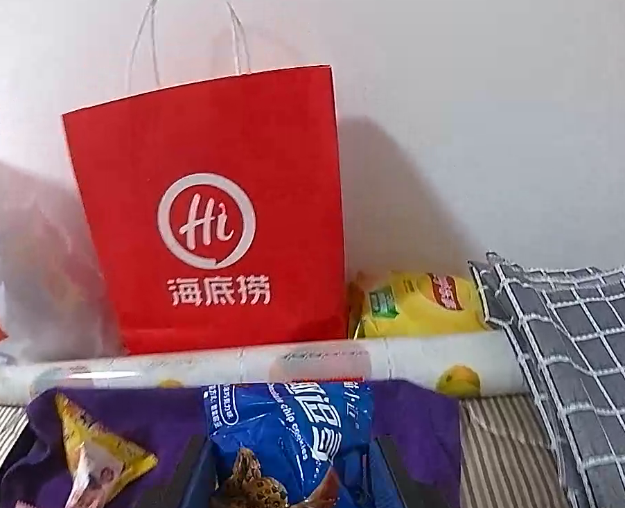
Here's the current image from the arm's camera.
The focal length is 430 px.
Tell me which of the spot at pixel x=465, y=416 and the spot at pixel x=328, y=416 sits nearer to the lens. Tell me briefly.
Should be the spot at pixel x=328, y=416.
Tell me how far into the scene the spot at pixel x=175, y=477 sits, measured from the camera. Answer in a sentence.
It's 8.6 cm away.
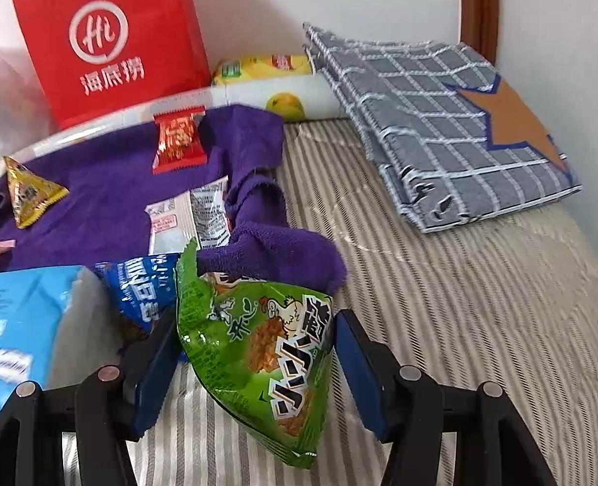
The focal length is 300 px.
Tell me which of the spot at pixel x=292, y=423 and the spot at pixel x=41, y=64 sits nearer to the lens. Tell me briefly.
Should be the spot at pixel x=292, y=423.
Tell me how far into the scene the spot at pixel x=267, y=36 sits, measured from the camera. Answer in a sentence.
It's 38.6 cm away.
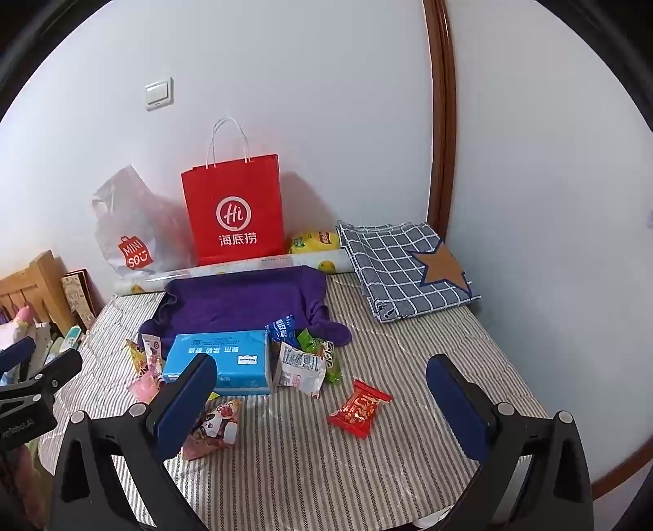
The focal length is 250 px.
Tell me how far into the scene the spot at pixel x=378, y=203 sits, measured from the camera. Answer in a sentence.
It's 70.8 cm away.
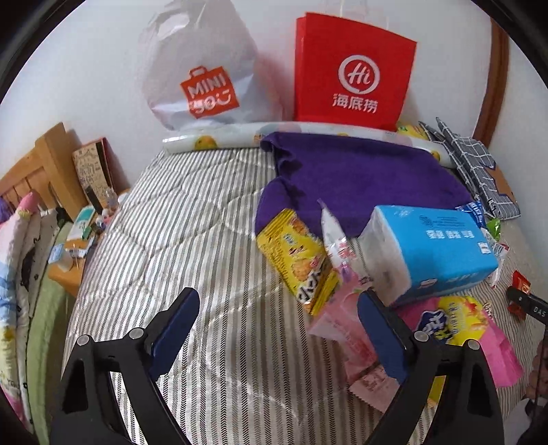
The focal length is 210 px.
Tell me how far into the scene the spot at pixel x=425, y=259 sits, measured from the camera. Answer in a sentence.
It's 13.7 cm away.
